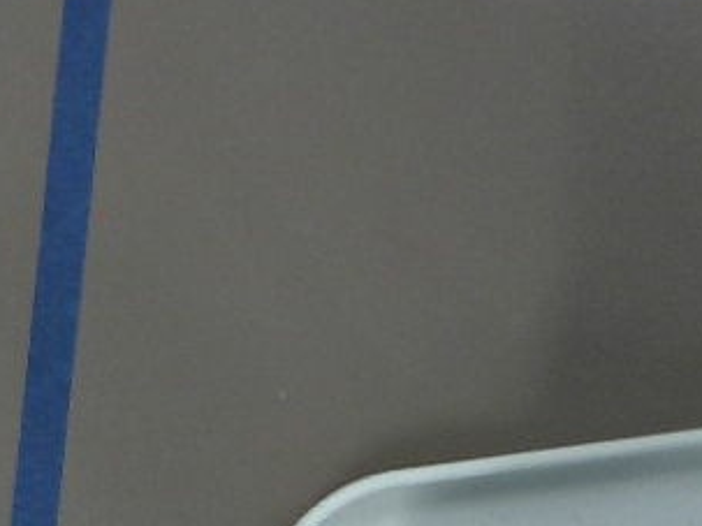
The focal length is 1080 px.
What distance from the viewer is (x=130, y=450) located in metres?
0.22

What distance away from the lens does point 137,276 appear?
224mm

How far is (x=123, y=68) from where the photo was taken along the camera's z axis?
0.733 ft

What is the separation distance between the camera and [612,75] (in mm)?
238

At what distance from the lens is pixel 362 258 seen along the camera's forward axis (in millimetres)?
231

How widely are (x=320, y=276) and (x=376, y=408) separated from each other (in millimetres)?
31

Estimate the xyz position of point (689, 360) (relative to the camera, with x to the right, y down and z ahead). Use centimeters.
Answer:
(7.3, 2.1, 24.1)

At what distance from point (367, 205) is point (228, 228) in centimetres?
3.0

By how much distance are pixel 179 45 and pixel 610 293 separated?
0.348 ft

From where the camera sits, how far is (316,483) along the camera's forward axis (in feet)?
0.76

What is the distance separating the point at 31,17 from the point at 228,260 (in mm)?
65

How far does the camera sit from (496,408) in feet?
0.77

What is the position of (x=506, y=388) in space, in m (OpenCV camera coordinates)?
(0.033, 0.027, 0.236)

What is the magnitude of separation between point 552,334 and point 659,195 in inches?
1.47

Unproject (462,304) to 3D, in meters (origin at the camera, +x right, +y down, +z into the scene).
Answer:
(0.024, 0.009, 0.234)

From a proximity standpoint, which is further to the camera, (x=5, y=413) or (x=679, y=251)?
(x=679, y=251)

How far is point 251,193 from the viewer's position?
0.23 meters

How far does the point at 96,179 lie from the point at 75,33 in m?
0.03

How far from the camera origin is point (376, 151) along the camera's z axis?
9.10 inches
